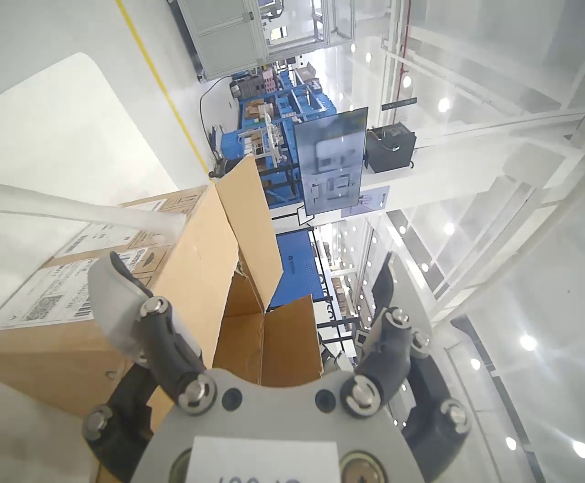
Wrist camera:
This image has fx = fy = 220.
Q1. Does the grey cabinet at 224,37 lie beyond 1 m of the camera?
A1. yes

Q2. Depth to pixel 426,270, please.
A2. 8.31 m from the camera.

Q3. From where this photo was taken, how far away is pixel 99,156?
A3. That's 0.31 m.

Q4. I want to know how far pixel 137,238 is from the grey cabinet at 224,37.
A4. 3.34 m or so.

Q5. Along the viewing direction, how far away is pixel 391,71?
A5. It's 8.54 m away.

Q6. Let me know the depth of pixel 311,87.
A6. Close to 5.18 m.

